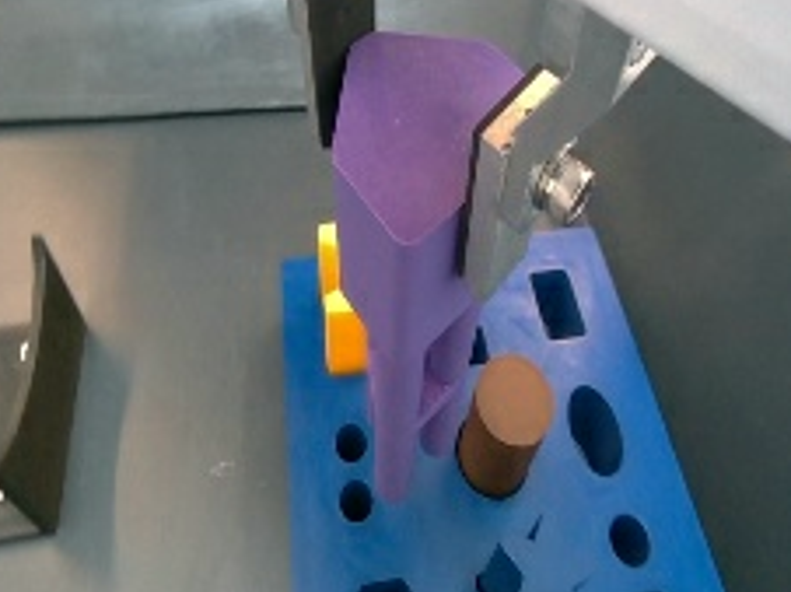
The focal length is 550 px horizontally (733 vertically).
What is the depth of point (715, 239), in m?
0.360
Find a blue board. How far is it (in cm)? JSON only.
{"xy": [607, 537], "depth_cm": 30.4}
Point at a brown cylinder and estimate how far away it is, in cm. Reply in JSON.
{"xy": [512, 411], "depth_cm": 27.9}
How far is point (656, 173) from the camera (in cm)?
40.9
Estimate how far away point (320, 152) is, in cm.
49.8
